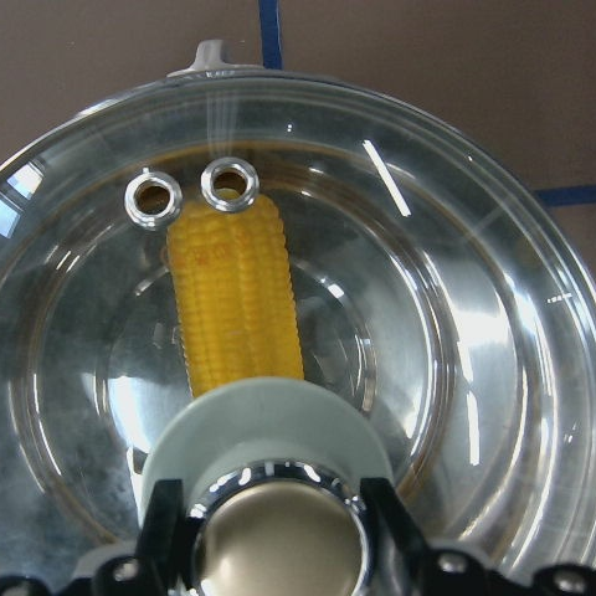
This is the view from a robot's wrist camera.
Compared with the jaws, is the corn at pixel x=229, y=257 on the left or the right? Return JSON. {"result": "left"}
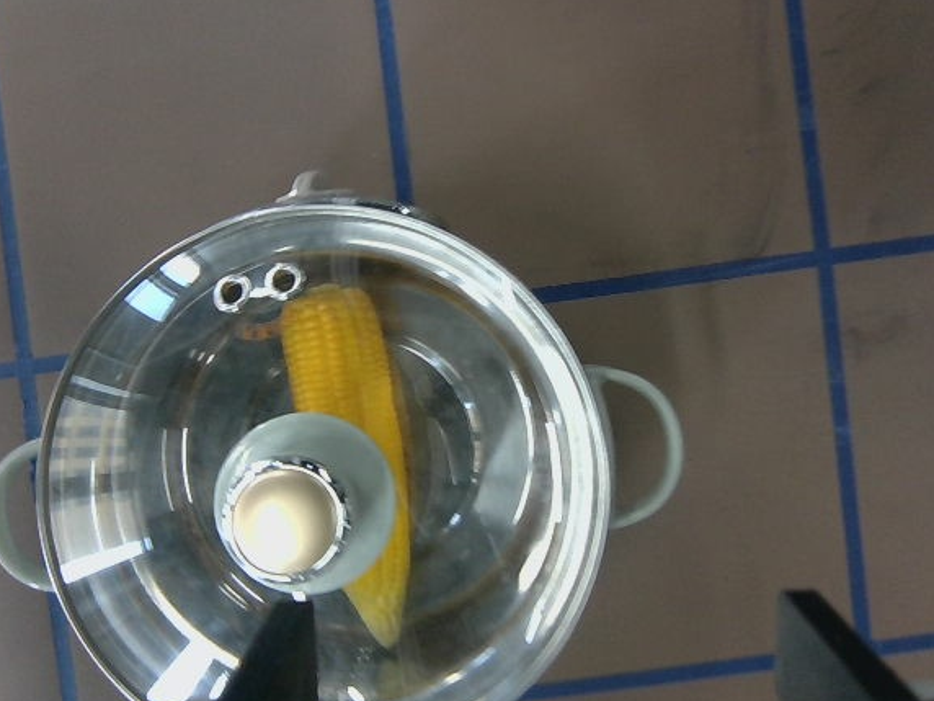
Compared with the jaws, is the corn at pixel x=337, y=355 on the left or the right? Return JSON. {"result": "left"}
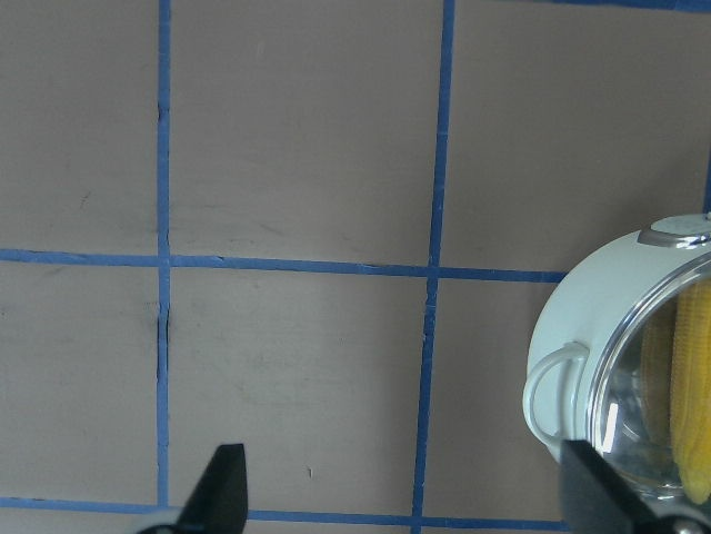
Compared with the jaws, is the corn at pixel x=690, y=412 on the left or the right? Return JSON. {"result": "right"}
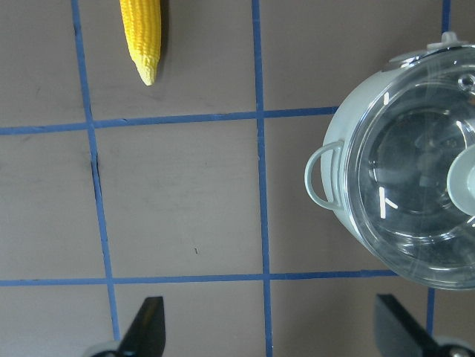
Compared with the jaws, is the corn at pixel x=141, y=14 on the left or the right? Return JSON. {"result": "left"}
